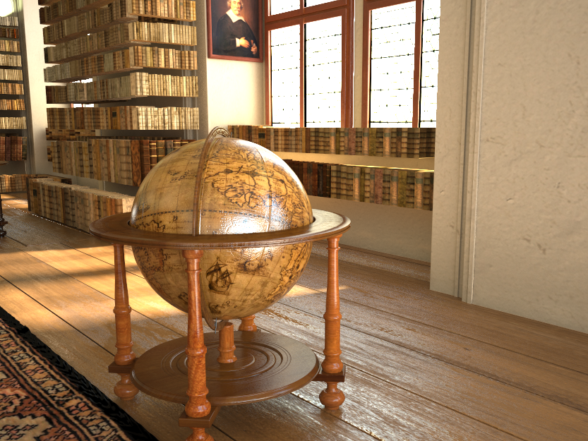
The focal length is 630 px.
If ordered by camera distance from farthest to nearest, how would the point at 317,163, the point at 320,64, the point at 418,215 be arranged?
the point at 320,64
the point at 317,163
the point at 418,215

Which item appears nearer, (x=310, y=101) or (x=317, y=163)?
(x=317, y=163)

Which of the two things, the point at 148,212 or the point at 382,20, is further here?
the point at 382,20

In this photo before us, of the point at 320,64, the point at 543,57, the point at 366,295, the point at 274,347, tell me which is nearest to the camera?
the point at 274,347

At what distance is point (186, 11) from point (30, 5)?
7.99 metres

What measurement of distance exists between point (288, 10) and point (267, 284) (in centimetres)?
617

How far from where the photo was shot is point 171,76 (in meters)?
7.99

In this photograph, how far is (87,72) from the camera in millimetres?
9000

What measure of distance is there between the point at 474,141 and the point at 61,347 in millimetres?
3422

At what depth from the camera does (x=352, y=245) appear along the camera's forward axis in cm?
770

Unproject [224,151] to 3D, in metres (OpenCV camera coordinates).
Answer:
(-0.32, -0.32, 2.89)

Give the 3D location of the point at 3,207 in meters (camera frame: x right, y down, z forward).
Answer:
(-5.30, -0.23, 11.57)

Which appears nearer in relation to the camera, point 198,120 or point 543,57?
point 543,57

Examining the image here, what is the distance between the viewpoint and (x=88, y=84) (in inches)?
363

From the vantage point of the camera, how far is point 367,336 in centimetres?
434

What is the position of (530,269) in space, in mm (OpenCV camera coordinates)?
(1789, 373, 4679)

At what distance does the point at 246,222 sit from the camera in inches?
108

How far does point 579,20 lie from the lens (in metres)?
4.23

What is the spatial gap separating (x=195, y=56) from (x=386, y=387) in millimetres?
5869

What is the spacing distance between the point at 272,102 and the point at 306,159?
1026 millimetres

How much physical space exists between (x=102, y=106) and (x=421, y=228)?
6.60 metres

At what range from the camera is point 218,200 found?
273 centimetres

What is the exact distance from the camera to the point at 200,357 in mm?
2662
